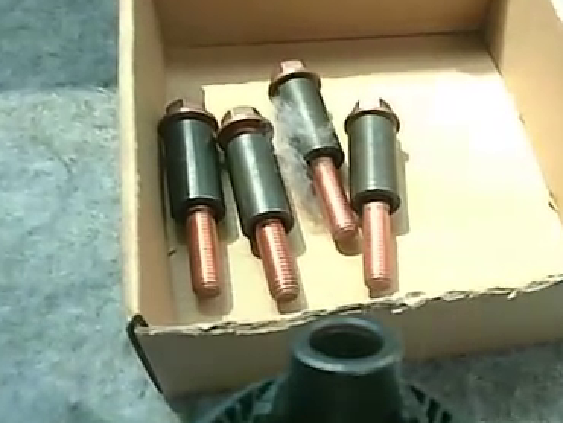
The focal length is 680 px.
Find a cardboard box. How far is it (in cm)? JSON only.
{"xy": [533, 239], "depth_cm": 25.3}
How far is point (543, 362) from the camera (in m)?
0.228
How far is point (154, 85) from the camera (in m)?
0.240
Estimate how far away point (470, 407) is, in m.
0.216
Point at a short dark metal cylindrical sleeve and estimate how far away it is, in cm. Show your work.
Pixel: (192, 166)
Endpoints: (165, 170), (218, 164)
Size in the image = sqrt((218 - 165)^2 + (170 - 164)^2) = 53 px
Physical size: about 1.8 cm
Depth = focal length * physical size / size in the image = 680 * 1.8 / 53 = 23.1 cm
